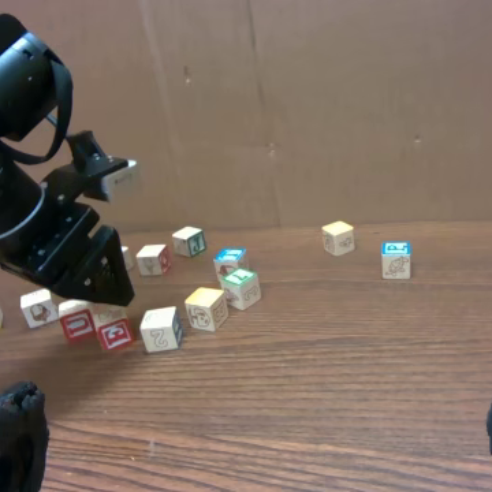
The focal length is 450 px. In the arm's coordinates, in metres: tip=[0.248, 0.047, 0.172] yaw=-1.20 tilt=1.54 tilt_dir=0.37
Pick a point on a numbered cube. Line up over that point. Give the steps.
Numbered cube: at (161, 330)
Going straight down, the gripper lands: below the image
Error right in the image ≈ -0.130 m
Error up in the image ≈ 0.264 m
Image right, in the arm's axes = (cos(yaw), sin(yaw)) = (cos(-1.20), sin(-1.20)) = (0.362, -0.932)
Image up, in the arm's axes = (-sin(yaw), cos(yaw)) = (0.932, 0.362)
Move = error right × image right + error up × image up = -0.130 × (0.362, -0.932) + 0.264 × (0.932, 0.362) = (0.199, 0.217) m
New position = tip + move = (0.248, 0.047) + (0.199, 0.217) = (0.447, 0.264) m
Length of the move = √(0.199² + 0.217²) = 0.294 m
Lined up to begin with (within 0.02 m)? 0.294 ≥ 0.02, so no
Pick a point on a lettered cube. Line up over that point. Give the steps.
Lettered cube: at (241, 282)
Going straight down, the gripper lands: below the image
Error right in the image ≈ -0.060 m
Error up in the image ≈ 0.328 m
Image right, in the arm's axes = (cos(yaw), sin(yaw)) = (cos(-1.20), sin(-1.20)) = (0.362, -0.932)
Image up, in the arm's axes = (-sin(yaw), cos(yaw)) = (0.932, 0.362)
Move = error right × image right + error up × image up = -0.060 × (0.362, -0.932) + 0.328 × (0.932, 0.362) = (0.284, 0.175) m
New position = tip + move = (0.248, 0.047) + (0.284, 0.175) = (0.532, 0.222) m
Length of the move = √(0.284² + 0.175²) = 0.334 m
Lined up to begin with (within 0.02 m)? 0.334 ≥ 0.02, so no
